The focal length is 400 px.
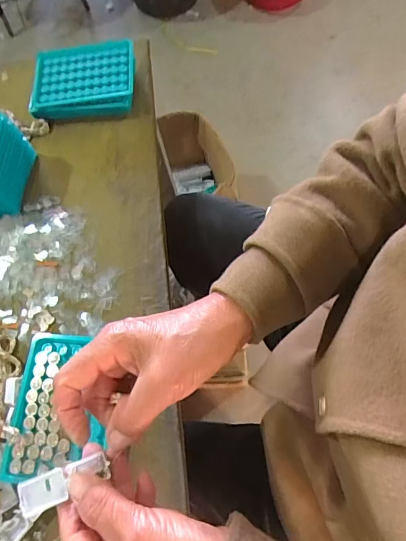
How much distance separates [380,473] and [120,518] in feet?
0.473

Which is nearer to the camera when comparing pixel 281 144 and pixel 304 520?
pixel 304 520

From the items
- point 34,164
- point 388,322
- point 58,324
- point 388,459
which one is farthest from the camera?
point 34,164

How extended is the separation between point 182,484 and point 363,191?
0.282 m

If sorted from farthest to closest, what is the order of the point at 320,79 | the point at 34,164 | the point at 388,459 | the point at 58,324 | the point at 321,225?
the point at 320,79, the point at 34,164, the point at 58,324, the point at 321,225, the point at 388,459

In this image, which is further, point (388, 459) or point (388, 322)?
point (388, 322)

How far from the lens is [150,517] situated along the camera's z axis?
0.750 ft

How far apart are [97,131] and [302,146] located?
0.887 meters

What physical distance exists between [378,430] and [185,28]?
175.8cm

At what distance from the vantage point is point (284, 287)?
280 mm

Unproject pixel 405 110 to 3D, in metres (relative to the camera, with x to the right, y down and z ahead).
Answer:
(0.142, -0.112, 0.282)

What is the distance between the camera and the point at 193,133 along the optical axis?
1099mm

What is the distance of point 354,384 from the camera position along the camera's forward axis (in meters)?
0.242

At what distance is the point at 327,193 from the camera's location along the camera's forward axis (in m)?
0.312

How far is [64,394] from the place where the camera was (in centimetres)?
25.3

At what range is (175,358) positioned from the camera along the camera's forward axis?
0.247m

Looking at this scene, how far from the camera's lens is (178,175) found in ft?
3.735

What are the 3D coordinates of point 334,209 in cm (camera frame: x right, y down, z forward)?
(9.7, -4.5, 29.7)

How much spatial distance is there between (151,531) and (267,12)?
5.766ft

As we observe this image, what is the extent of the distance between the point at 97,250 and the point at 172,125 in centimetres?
72.0

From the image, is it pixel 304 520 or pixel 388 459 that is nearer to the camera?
pixel 388 459

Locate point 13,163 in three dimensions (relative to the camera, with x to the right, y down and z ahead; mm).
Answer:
(-214, -121, 457)

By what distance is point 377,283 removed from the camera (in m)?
0.268
